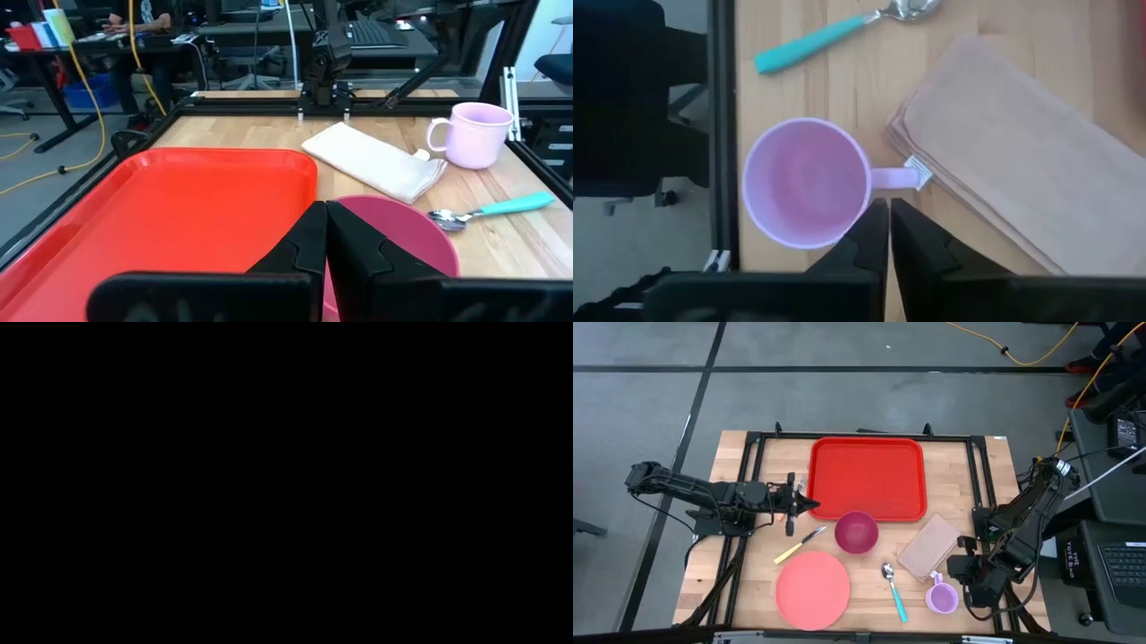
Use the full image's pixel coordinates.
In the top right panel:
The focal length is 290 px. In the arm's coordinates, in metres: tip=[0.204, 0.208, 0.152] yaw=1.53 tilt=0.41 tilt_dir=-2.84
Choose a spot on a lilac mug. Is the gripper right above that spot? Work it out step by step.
Lilac mug: pixel (808, 181)
Spot straight below the gripper: (897, 182)
Gap right in the picture ≈ -0.087 m
Gap up in the picture ≈ -0.001 m
Picture right, in the arm's axes = (cos(yaw), sin(yaw)) = (cos(1.53), sin(1.53)) = (0.041, 0.999)
Picture up, in the arm's axes = (-sin(yaw), cos(yaw)) = (-0.999, 0.041)
Move = gap right × picture right + gap up × picture up = -0.087 × (0.041, 0.999) + (-0.001) × (-0.999, 0.041) = (-0.003, -0.087) m
Goal = tip + move = (0.204, 0.208) + (-0.003, -0.087) = (0.201, 0.121) m
Length of the move = √((-0.003)² + (-0.087)²) = 0.087 m
Lined up (within 0.02 m)? 0.087 ≥ 0.02, so no
